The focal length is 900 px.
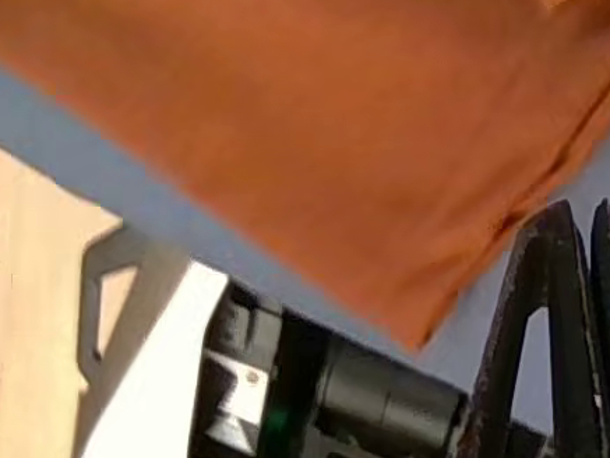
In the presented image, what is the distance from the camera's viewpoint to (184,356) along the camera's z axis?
0.86 m

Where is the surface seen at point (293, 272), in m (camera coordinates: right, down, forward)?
(-0.002, 0.015, 0.312)

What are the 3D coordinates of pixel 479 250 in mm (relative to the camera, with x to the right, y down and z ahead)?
(53, 7, 268)

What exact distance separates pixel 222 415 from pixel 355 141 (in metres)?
0.68

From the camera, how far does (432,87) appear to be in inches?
9.74

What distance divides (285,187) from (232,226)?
0.087 feet

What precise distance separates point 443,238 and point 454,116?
4.0cm

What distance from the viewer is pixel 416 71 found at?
0.25 m

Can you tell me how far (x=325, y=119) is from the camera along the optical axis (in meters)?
0.27

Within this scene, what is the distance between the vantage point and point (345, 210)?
0.918ft

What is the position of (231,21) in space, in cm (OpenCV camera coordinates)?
(-1.9, -5.8, 26.3)

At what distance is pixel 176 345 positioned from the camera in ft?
2.84

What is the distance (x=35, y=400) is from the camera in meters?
1.38

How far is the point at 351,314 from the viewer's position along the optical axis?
314mm

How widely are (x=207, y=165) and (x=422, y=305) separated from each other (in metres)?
0.08

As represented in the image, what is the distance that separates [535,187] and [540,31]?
0.05m

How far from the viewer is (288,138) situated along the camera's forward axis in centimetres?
27.5

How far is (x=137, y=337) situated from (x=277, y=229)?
622 mm
